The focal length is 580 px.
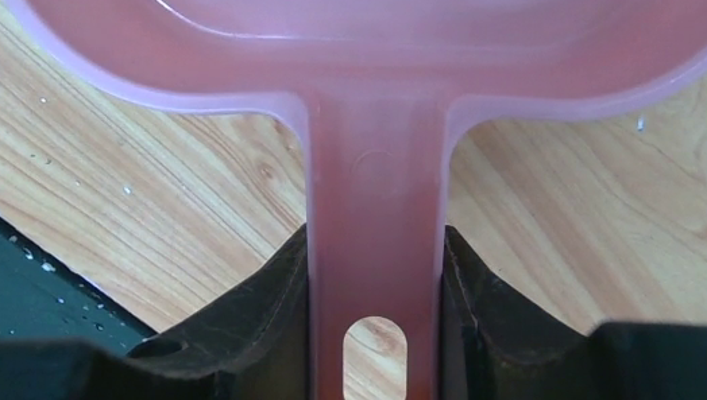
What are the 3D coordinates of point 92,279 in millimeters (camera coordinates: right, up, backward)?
(-83, -25, -188)

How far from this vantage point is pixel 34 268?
0.185 meters

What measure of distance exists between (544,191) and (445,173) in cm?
6.2

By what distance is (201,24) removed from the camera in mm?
133

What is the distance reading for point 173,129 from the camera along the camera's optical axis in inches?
6.16

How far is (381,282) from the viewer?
0.113 metres

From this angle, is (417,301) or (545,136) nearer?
(417,301)

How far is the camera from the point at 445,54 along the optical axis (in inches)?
5.11

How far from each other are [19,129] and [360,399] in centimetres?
14.0

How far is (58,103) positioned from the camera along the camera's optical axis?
0.154 meters

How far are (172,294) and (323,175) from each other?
0.101 m

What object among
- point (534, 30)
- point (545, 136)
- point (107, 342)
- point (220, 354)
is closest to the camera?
point (220, 354)

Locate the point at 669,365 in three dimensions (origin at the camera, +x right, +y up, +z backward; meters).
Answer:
(0.019, -0.010, -0.035)

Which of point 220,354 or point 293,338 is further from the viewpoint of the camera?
point 293,338

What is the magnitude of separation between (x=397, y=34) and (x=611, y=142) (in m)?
0.065

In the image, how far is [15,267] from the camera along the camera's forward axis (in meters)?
0.185

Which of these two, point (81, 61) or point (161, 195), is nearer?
point (81, 61)

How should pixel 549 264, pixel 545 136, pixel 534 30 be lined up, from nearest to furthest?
1. pixel 534 30
2. pixel 545 136
3. pixel 549 264

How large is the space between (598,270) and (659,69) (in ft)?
0.280

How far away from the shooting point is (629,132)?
14.8cm

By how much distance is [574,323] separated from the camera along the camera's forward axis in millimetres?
186

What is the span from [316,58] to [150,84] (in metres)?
0.037

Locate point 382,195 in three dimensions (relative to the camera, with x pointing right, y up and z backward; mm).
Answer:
(6, 1, -110)
